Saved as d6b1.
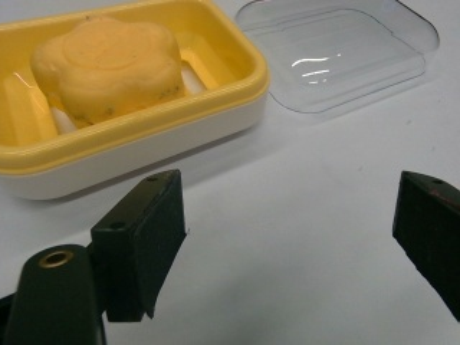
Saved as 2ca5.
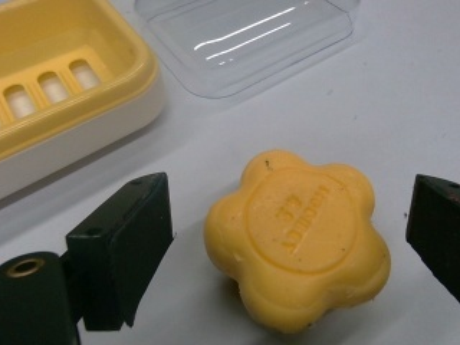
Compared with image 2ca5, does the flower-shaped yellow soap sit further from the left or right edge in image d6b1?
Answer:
Right
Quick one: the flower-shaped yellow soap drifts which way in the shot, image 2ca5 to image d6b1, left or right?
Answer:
Left
